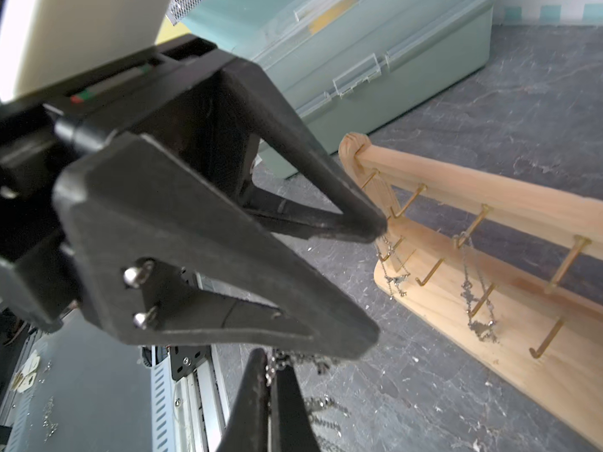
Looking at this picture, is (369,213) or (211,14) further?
(211,14)

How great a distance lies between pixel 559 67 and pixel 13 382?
1.209m

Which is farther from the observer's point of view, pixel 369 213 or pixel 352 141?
pixel 352 141

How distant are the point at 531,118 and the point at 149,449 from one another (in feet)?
2.178

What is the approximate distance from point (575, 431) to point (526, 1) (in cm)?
61.2

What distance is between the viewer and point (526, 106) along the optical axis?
42.5 cm

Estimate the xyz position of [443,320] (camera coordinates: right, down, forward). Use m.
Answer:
(0.141, 0.088, 0.315)

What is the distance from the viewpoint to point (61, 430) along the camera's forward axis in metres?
0.472

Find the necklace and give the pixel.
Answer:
(322, 403)

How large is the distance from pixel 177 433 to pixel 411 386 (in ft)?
1.003

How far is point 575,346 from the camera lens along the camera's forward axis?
0.264 meters

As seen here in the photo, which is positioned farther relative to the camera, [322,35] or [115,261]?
[322,35]

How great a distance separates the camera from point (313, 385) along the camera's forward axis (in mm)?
341

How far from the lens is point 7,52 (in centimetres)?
6.5

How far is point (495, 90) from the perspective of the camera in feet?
1.527

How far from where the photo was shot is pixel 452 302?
1.048 ft

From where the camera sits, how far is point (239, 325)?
9.8 centimetres

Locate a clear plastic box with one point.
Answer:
(394,51)

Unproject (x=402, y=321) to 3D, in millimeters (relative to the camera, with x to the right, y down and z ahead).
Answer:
(110, 98, 340)
